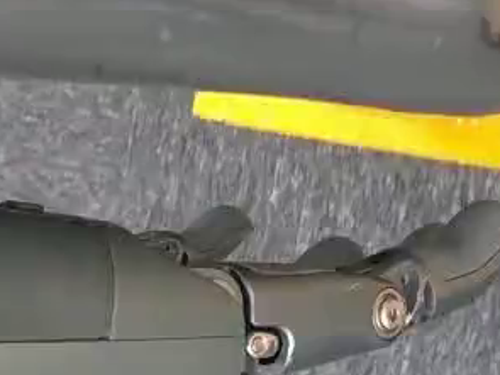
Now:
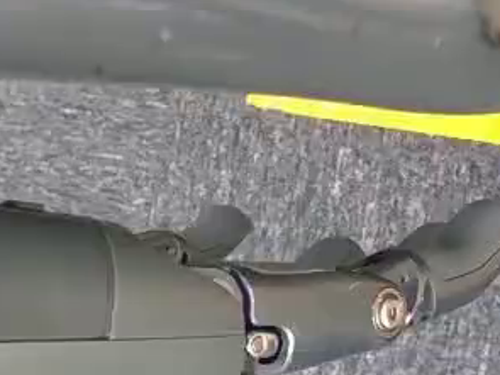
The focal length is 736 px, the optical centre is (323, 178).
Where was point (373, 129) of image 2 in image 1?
[307, 140]
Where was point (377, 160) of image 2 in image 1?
[311, 169]
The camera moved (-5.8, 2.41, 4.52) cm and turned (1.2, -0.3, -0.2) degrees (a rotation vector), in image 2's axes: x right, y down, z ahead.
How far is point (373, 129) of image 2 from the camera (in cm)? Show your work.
Same point in image 1: (307, 140)
Lens distortion: small
Corrected for the turn = (307, 140) rotated by (-1.2, 0.3, 0.2) degrees = (311, 155)
Shift in x = 311 − 373 = -62 px
Pixels from centre = 311 − 323 = -12 px
Depth = (focal length × move right − pixels from centre × move ahead) ÷ shift = (736 × (-5.8) − (-12) × 4.52) ÷ (-62) = (-4268.8 − (-54.24)) ÷ (-62) = -4214.56 ÷ (-62) = 68.0 cm
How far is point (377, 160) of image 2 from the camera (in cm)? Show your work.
Same point in image 1: (311, 169)
Lens distortion: small
Corrected for the turn = (311, 169) rotated by (-1.2, 0.3, 0.2) degrees = (315, 184)
Shift in x = 315 − 377 = -62 px
Pixels from centre = 315 − 323 = -8 px
Depth = (focal length × move right − pixels from centre × move ahead) ÷ shift = (736 × (-5.8) − (-8) × 4.52) ÷ (-62) = (-4268.8 − (-36.16)) ÷ (-62) = -4232.64 ÷ (-62) = 68.3 cm
